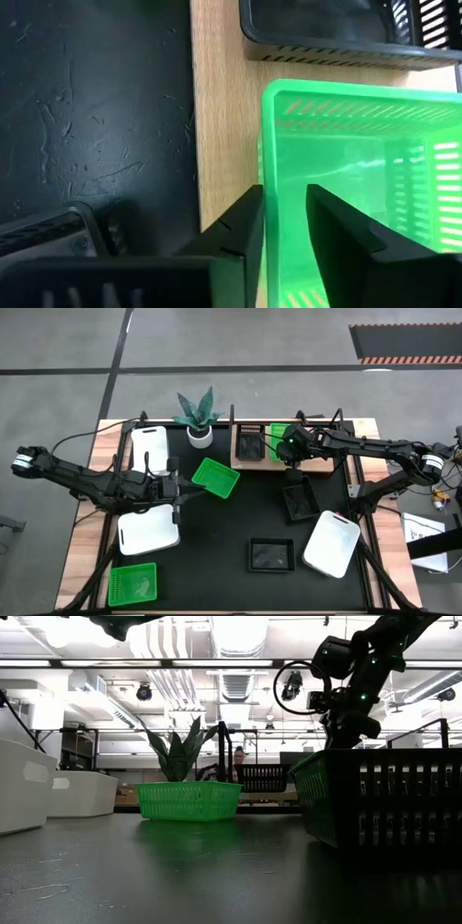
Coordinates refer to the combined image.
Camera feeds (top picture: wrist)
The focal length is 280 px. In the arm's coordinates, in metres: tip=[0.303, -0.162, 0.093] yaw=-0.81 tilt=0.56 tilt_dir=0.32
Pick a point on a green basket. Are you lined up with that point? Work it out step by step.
Green basket: at (395, 162)
Where the gripper would land: (244, 197)
Error right in the image ≈ 0.101 m
Error up in the image ≈ 0.024 m
Image right, in the arm's axes = (cos(yaw), sin(yaw)) = (cos(-0.81), sin(-0.81)) = (0.689, -0.724)
Image up, in the arm's axes = (-sin(yaw), cos(yaw)) = (0.724, 0.689)
Move = error right * image right + error up * image up = 0.101 * (0.689, -0.724) + 0.024 * (0.724, 0.689) = (0.087, -0.057) m
New position = tip + move = (0.303, -0.162) + (0.087, -0.057) = (0.390, -0.219) m
Distance to move = sqrt(0.087^2 + (-0.057)^2) = 0.104 m
Lined up (within 0.02 m)? 0.104 >= 0.02, so no
